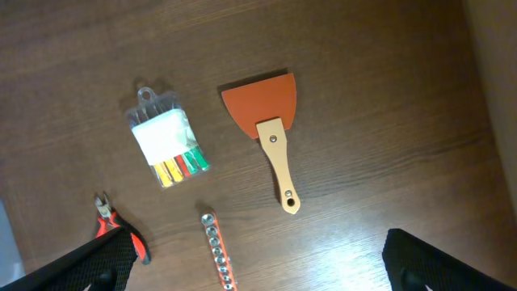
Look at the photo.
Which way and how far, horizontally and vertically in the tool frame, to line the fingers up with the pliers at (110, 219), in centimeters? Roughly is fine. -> Aligning the claw with the pliers at (110, 219) in the gripper's own frame takes 19 centimeters to the left and 16 centimeters down.
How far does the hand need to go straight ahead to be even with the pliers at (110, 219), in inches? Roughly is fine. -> For the fingertips to be even with the pliers at (110, 219), the arm must advance 8 inches.
